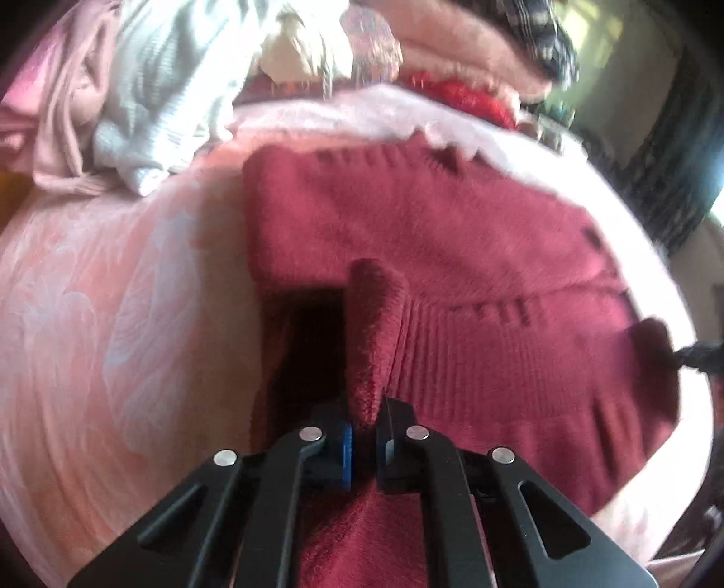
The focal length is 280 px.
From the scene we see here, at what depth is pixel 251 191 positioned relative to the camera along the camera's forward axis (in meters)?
0.195

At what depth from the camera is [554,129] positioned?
0.528 m

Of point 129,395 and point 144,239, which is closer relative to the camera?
point 129,395

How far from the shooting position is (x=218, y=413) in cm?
13.7

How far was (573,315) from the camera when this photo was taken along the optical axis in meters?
0.212

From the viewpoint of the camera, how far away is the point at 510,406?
15.4cm

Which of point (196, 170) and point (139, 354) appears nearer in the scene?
point (139, 354)

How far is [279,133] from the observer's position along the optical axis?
299 millimetres

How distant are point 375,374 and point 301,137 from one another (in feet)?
1.043

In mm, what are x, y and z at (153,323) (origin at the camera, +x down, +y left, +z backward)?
(10, 145, -155)

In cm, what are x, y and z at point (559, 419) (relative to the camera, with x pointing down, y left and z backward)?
(8.0, -14.3, -15.1)

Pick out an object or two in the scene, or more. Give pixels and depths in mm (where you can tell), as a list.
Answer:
- dark red knitted sweater (452,235): 219 mm
- pink patterned blanket (113,294)

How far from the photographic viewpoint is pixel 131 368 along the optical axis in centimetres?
13.6

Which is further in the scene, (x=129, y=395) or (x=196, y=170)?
(x=196, y=170)

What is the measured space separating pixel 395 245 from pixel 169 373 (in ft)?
0.585

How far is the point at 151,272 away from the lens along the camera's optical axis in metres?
0.176

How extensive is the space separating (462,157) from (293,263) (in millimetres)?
282

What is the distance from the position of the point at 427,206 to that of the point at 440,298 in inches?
3.89
